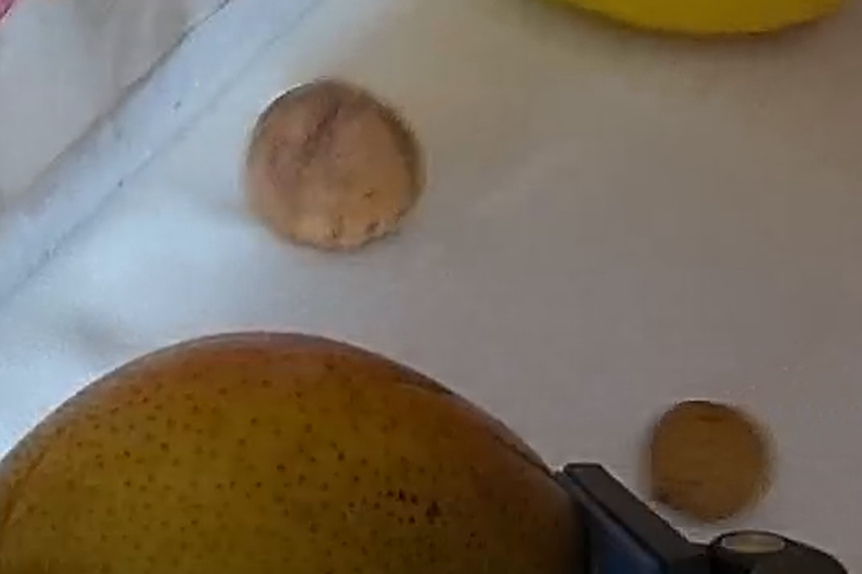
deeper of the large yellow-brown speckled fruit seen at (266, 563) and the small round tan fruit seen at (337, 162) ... The small round tan fruit
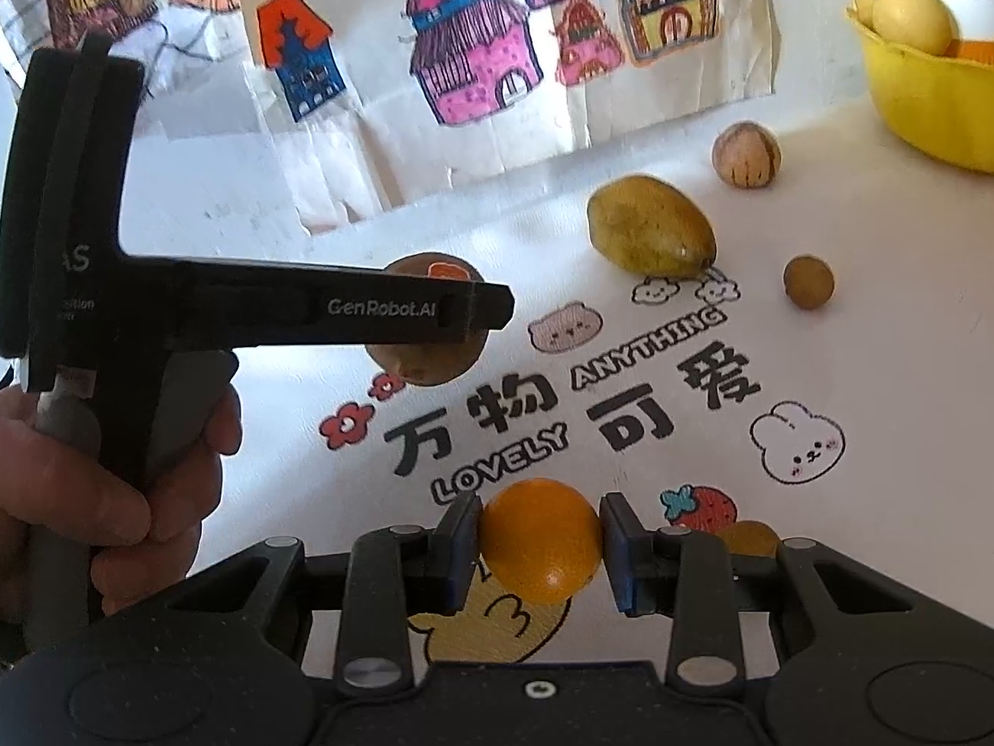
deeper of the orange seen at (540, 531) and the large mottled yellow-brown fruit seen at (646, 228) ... The large mottled yellow-brown fruit
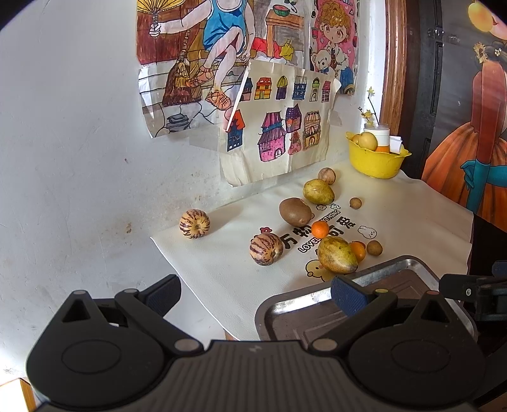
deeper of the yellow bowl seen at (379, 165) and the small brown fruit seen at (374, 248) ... The yellow bowl
